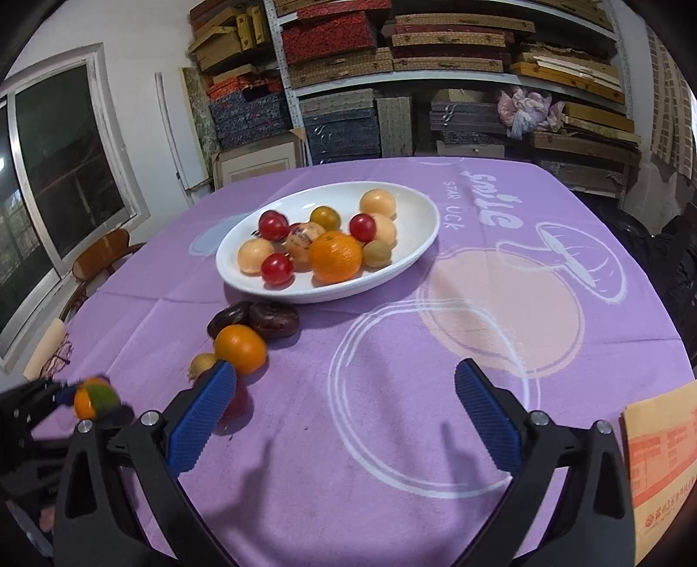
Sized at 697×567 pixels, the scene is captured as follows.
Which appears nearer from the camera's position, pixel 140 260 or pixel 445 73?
pixel 140 260

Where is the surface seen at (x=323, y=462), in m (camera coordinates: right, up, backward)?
(-0.012, -0.103, -0.133)

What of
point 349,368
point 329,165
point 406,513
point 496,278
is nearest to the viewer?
point 406,513

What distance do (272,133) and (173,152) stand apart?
61.0cm

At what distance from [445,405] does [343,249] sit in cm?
14.6

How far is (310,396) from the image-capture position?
17.0 centimetres

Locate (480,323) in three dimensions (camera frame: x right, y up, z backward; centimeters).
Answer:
(10.7, -2.9, -19.0)

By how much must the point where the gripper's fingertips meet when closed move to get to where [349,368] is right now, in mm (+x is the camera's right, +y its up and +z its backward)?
(3, -21, -55)

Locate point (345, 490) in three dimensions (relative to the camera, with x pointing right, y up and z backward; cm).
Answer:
(0.1, -11.3, -11.7)

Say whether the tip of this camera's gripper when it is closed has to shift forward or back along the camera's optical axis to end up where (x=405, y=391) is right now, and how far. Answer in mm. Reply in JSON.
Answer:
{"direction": "forward", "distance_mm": 32}

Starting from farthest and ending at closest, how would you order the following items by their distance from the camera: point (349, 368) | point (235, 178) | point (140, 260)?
point (235, 178)
point (140, 260)
point (349, 368)

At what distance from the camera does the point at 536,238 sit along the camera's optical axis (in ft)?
0.868

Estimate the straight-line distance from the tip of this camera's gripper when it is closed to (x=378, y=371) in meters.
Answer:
0.058

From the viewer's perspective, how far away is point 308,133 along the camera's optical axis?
127.2 cm

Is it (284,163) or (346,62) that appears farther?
(284,163)

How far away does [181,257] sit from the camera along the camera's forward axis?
396 millimetres

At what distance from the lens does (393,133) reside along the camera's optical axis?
1.181m

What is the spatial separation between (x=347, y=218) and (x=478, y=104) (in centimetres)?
114.8

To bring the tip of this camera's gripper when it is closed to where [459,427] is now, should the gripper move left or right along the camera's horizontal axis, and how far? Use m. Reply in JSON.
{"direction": "right", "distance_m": 0.068}

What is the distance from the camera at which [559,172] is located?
879mm

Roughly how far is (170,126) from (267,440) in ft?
5.561

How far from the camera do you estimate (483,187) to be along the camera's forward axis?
0.405 metres

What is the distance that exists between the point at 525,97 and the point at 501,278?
1.277m

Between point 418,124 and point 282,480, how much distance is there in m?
1.493

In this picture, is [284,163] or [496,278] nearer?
[496,278]

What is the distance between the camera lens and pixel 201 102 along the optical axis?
4.037 feet

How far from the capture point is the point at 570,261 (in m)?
0.221
